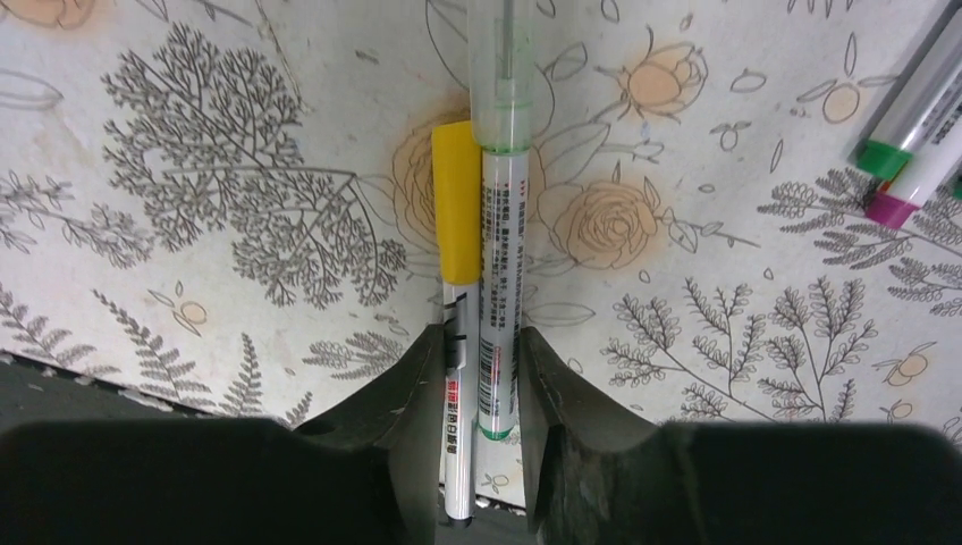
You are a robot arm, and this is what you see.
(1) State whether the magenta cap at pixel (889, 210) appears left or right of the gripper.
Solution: right
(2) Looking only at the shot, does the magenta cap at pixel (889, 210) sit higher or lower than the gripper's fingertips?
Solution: Higher.
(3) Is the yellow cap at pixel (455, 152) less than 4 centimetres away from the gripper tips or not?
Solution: No.
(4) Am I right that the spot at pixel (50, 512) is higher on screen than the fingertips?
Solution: No.
